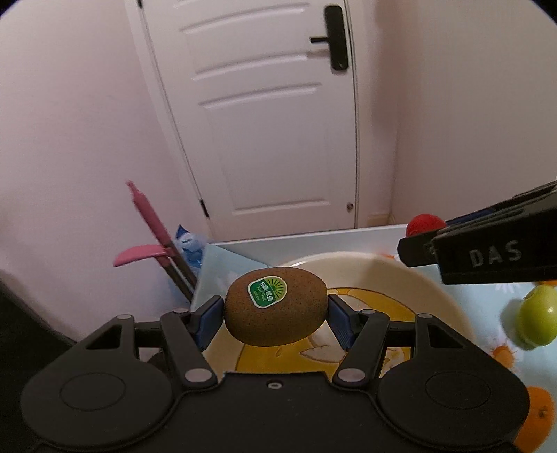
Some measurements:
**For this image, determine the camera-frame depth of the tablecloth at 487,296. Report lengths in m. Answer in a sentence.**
From where the picture was taken, the tablecloth at 487,296 is about 0.191 m away.

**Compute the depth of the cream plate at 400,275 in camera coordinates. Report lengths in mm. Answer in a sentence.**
The camera is separated from the cream plate at 400,275 by 199 mm.

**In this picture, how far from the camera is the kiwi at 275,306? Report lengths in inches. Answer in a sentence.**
The camera sees the kiwi at 275,306 at a depth of 5.1 in.

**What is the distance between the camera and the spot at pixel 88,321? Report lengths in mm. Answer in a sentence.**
From where the picture was taken, the spot at pixel 88,321 is about 526 mm away.

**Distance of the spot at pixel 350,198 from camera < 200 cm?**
Yes.

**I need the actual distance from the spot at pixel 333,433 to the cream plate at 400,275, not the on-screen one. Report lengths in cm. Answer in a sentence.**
The cream plate at 400,275 lies at a distance from the spot at pixel 333,433 of about 18.3 cm.

